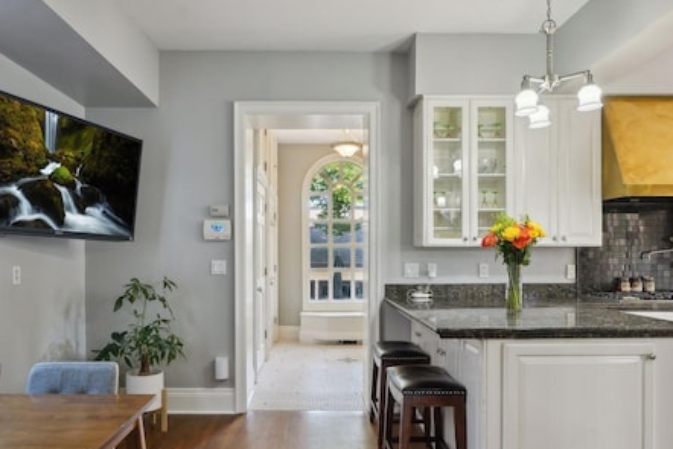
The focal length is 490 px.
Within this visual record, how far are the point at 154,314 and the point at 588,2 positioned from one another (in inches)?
142

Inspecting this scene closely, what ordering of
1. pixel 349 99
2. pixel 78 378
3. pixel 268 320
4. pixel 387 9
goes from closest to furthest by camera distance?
pixel 78 378 < pixel 387 9 < pixel 349 99 < pixel 268 320

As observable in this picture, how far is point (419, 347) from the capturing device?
10.2ft

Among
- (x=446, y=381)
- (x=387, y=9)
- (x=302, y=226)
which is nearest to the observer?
(x=446, y=381)

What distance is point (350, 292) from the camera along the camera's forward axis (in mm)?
7153

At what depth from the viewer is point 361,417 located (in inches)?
138

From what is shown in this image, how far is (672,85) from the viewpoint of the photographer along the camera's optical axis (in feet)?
11.4

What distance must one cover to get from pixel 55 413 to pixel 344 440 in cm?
203

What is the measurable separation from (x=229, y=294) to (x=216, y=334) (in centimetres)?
31

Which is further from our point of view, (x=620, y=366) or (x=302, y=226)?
(x=302, y=226)

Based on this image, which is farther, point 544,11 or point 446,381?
point 544,11

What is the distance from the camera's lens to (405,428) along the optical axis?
2.26 m

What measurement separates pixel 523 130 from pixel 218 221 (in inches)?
89.9

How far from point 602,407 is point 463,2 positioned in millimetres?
2388

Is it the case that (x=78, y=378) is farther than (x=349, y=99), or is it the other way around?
(x=349, y=99)

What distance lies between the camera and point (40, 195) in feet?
8.58

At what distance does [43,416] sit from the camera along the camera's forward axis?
146 cm

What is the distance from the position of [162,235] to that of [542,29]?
9.21 ft

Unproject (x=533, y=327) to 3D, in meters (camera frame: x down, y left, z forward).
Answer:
(0.45, -0.84, 2.10)

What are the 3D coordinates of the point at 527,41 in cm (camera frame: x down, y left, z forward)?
(-129, -135, 360)

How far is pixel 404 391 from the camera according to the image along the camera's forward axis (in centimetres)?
226

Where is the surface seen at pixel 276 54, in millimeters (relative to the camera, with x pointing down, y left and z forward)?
(-1282, 461, 3737)

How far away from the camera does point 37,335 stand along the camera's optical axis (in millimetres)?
2934
